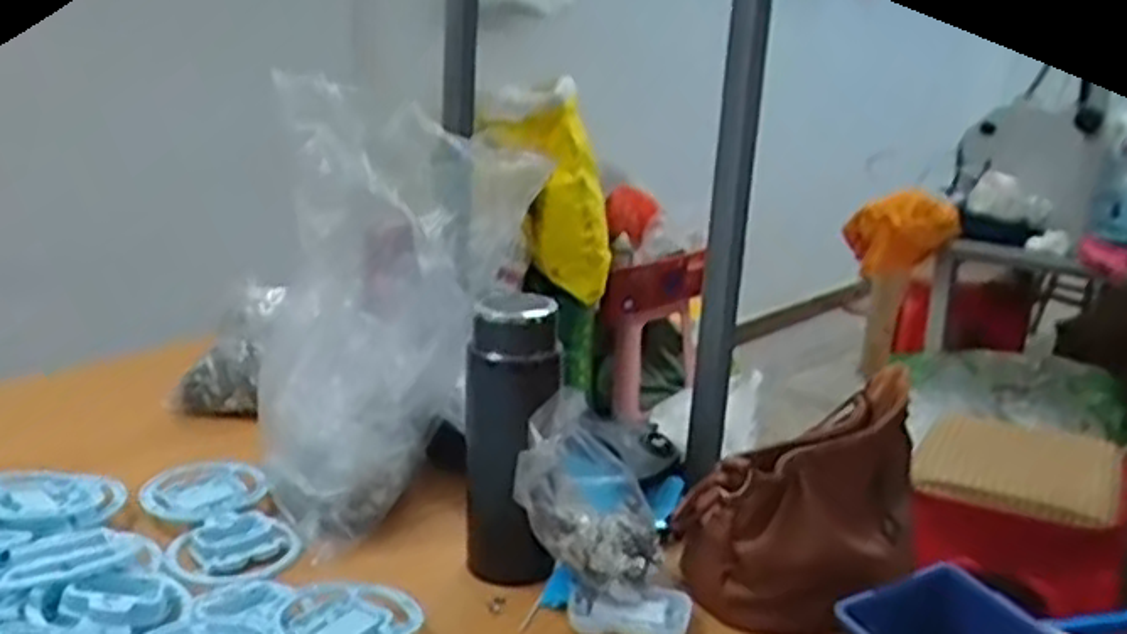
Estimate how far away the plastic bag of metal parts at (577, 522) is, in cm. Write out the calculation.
Edges: (533, 414), (644, 586)
True span ≈ 15.9 cm
Span in the image = sqrt((644 - 533)^2 + (586 - 414)^2) = 205 px
Focal length ≈ 970 px
Distance from the camera = focal length * true span / span in the image = 970 * 15.9 / 205 = 75.2 cm
